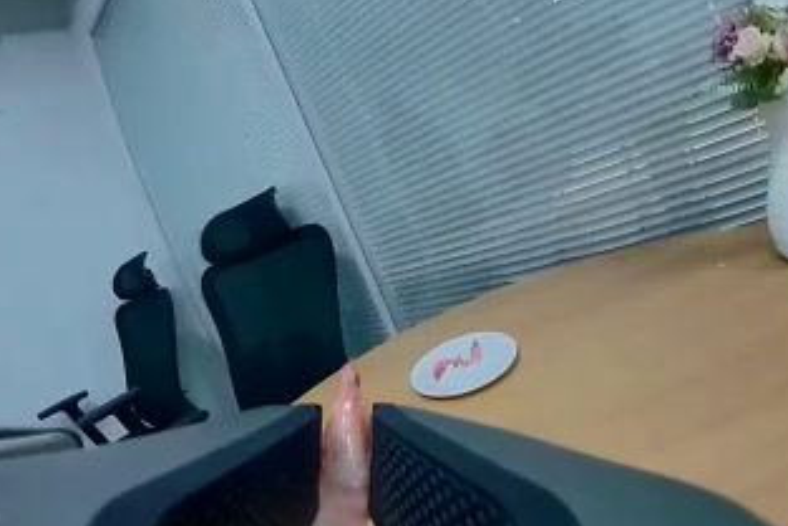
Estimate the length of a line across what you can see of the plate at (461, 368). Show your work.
Physical size: about 15.4 cm
Edge pixels: (410, 383), (518, 347)
Size in the image = sqrt((518 - 410)^2 + (383 - 347)^2) = 114 px
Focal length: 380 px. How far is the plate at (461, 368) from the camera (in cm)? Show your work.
Depth = focal length * physical size / size in the image = 380 * 15.4 / 114 = 51.3 cm
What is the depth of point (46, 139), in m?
1.582
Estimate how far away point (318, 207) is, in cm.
107.3
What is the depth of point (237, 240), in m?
1.133
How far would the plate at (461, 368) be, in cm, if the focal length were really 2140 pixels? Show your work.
Depth = focal length * physical size / size in the image = 2140 * 15.4 / 114 = 289.1 cm
